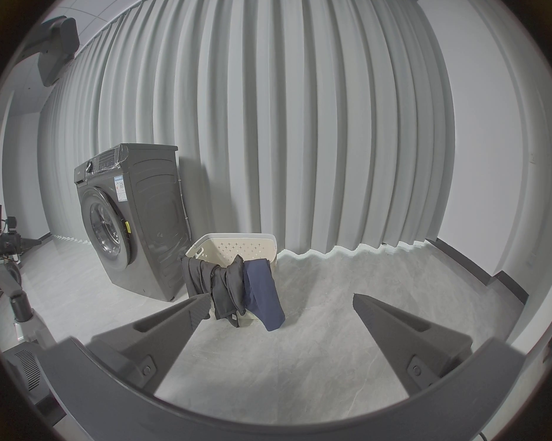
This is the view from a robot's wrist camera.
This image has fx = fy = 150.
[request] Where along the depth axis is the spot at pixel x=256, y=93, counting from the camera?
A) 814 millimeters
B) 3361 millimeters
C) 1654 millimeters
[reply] A) 814 millimeters
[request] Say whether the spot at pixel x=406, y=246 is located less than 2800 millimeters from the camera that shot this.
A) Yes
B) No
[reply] A) Yes
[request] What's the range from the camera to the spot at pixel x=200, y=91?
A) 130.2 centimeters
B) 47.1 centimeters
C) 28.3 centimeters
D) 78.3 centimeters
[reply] D) 78.3 centimeters
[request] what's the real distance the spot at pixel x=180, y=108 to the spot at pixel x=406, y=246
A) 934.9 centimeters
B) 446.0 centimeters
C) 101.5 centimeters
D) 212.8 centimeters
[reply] D) 212.8 centimeters
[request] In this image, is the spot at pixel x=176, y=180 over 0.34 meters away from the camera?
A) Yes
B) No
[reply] A) Yes
